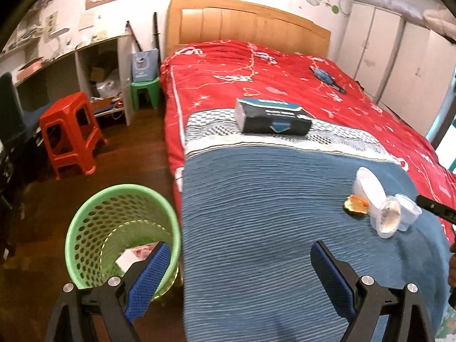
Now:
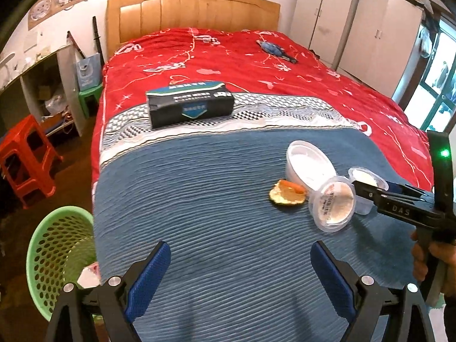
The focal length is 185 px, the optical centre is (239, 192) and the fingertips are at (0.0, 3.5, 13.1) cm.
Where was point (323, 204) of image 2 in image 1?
[381, 216]
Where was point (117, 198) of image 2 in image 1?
[217, 185]
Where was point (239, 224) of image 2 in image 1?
[328, 221]
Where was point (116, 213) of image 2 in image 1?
[216, 198]
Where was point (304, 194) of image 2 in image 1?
[367, 207]
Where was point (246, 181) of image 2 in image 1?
[328, 192]
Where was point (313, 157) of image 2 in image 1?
[373, 182]
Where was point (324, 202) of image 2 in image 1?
[383, 214]
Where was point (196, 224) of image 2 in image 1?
[299, 216]
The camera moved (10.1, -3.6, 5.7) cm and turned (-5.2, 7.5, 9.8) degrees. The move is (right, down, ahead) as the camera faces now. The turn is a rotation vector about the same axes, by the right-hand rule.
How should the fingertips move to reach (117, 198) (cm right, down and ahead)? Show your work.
Match in image 1: (217, 185)
Lens distortion: too large to triangulate
Depth by eye ~ 22.4 cm
Right of the camera ~ -17.3 cm
Down from the camera ~ 0.9 cm
Offset = (right, down, depth) - fingertips = (-17.3, 0.9, 22.4) - (0.0, 3.5, 13.1) = (-17.3, -2.6, 9.3) cm
Between the fingers? no
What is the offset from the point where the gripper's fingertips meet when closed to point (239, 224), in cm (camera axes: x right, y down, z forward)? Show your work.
Match in image 1: (328, 221)
Lens distortion: too large to triangulate
Depth by eye ~ 20.7 cm
Right of the camera = (x - centre x) * depth / focal length = (239 - 239) * 20.7 / 185 = 0.0 cm
Down from the camera = (y - centre y) * depth / focal length = (224 - 192) * 20.7 / 185 = 3.6 cm
Offset = (right, down, depth) - fingertips = (0.0, 3.6, 20.7) - (0.0, 3.5, 13.1) = (0.0, 0.1, 7.6) cm
Between the fingers? no
